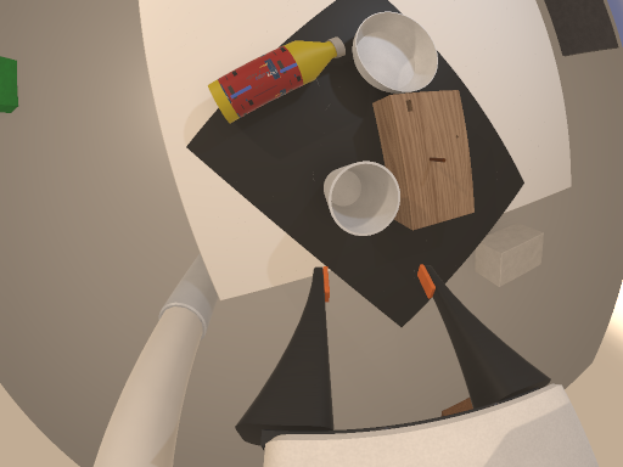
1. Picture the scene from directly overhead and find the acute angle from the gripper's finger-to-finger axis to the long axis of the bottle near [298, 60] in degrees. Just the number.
28
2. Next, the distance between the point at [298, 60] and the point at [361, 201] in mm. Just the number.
218
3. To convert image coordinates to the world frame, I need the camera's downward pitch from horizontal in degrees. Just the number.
72
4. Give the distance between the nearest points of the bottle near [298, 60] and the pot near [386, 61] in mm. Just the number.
12
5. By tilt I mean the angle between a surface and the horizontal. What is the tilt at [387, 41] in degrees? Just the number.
0
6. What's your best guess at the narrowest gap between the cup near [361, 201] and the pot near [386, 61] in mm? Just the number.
118
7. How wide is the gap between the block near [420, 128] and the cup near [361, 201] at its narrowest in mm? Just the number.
34
